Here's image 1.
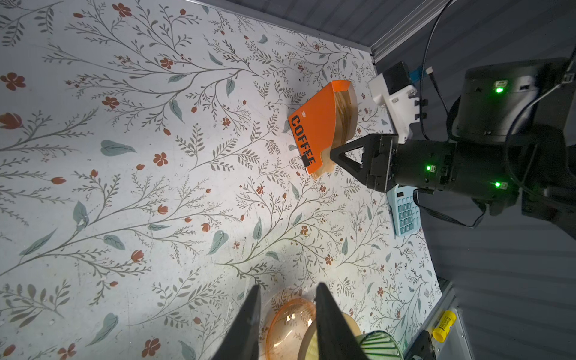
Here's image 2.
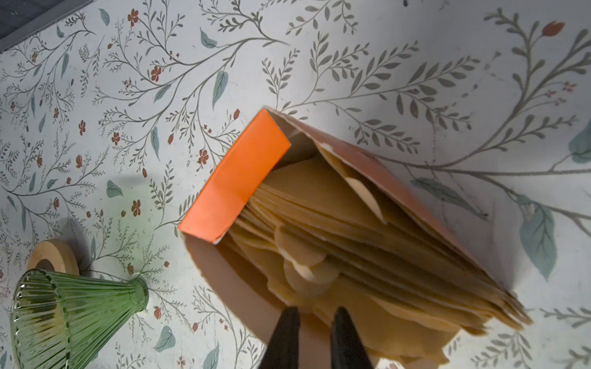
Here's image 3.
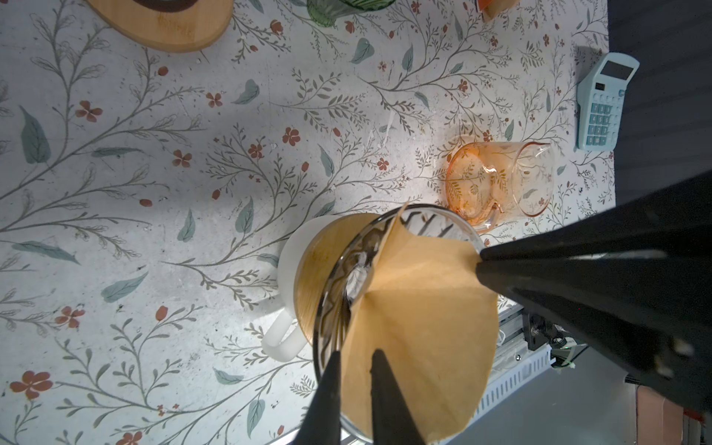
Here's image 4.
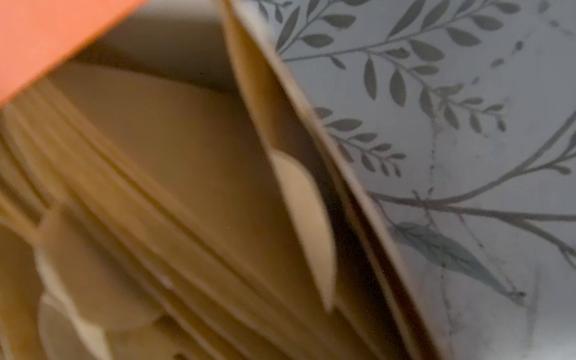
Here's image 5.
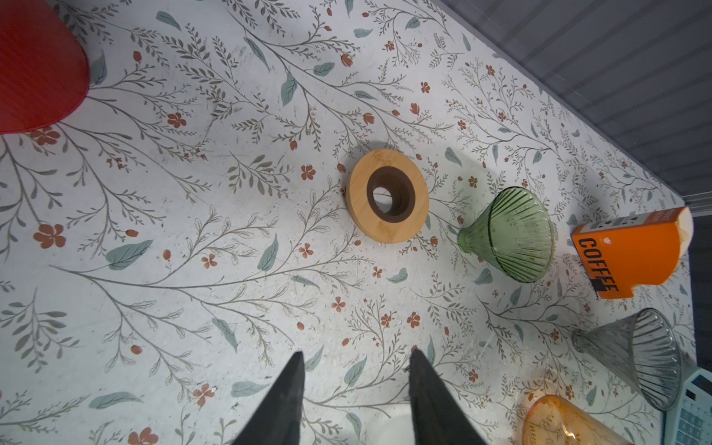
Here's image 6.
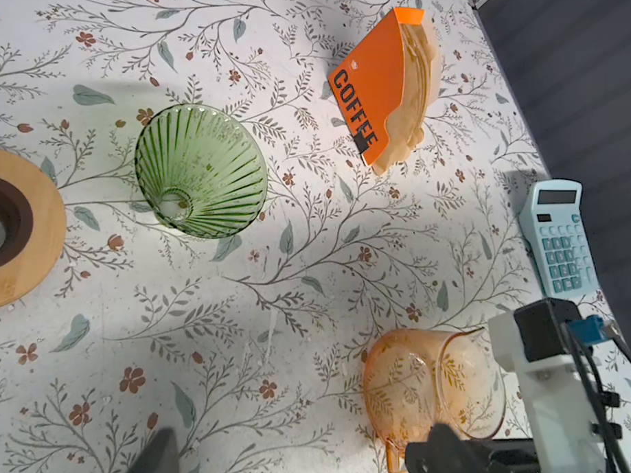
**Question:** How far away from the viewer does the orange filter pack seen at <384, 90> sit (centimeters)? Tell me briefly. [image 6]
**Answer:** Roughly 47.1 cm.

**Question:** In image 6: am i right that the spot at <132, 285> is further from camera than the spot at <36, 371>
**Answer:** Yes

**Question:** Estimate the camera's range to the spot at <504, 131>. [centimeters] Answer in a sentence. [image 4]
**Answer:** It's roughly 13.5 cm from the lens.

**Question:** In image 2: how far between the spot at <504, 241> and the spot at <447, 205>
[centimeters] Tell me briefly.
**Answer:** Roughly 3.3 cm.

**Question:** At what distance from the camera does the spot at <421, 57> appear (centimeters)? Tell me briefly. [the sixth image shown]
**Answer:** Around 46.9 cm.

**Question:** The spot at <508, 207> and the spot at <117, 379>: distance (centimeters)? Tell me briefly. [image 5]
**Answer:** About 39.4 cm, straight-line.

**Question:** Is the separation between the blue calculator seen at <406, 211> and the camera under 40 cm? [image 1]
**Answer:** No

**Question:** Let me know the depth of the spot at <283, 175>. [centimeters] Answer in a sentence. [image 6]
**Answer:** It's 45.3 cm away.

